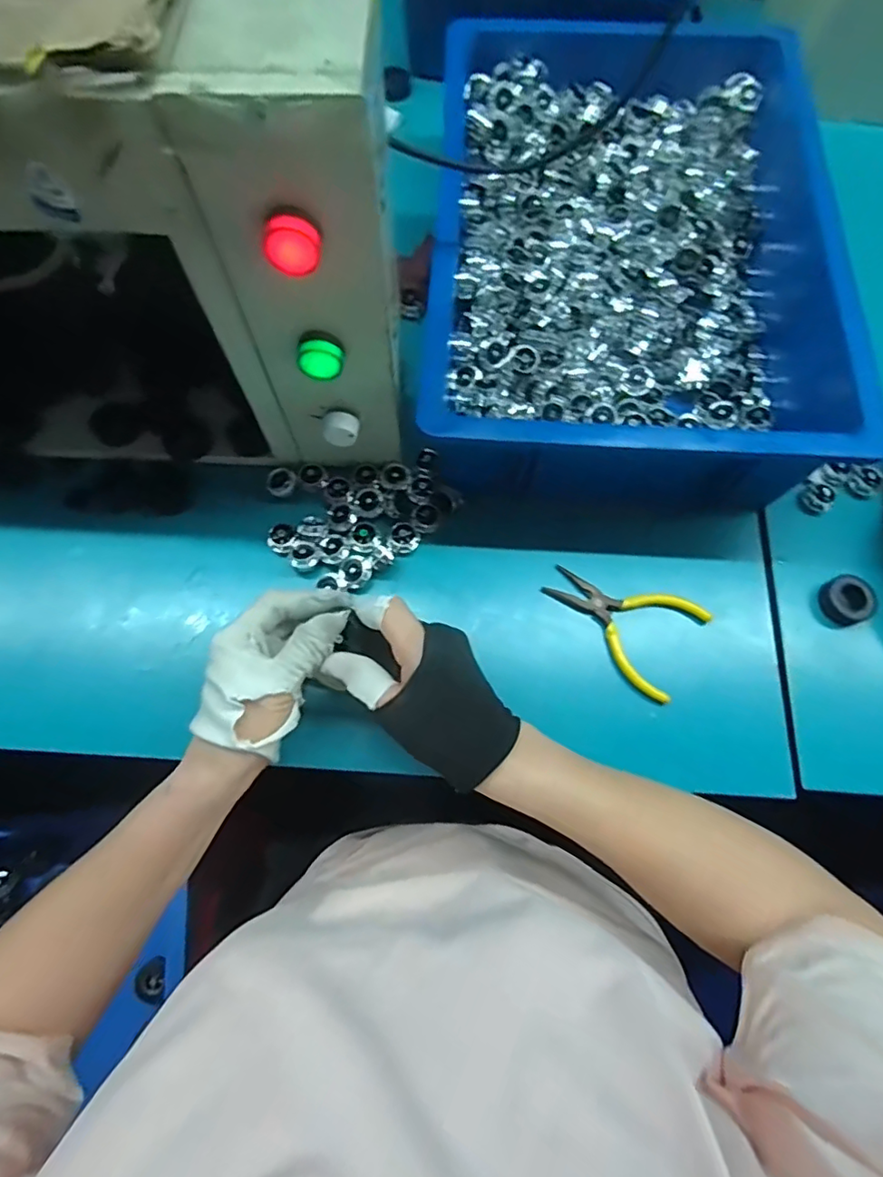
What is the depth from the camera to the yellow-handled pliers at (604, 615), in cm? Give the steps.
Edge pixels: (557, 565), (667, 704)
Actual span across the line of sight: about 13.8 cm
Apparent span = sqrt((667 - 557)^2 + (704 - 565)^2) = 177 px
Focal length: about 570 px
Distance = focal length * actual span / apparent span = 570 * 13.8 / 177 = 44.4 cm
